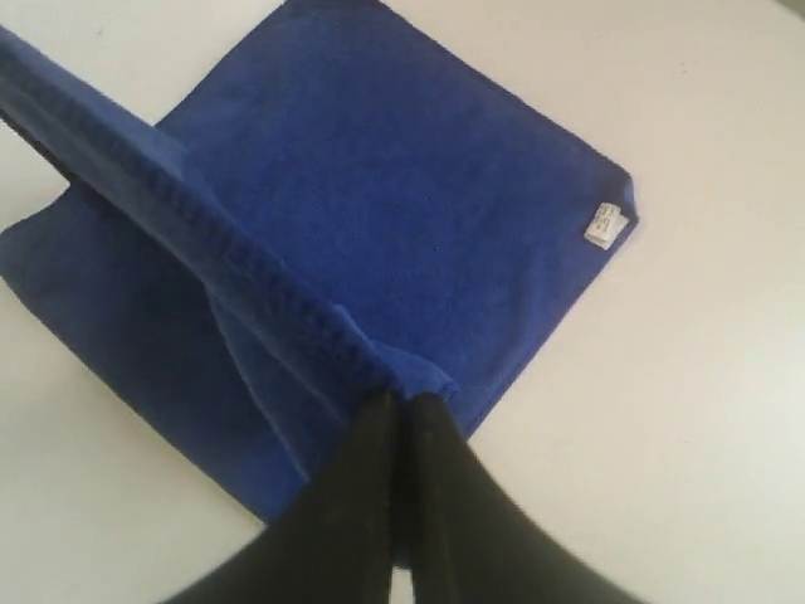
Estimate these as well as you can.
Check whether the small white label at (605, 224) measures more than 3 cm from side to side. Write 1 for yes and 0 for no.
0
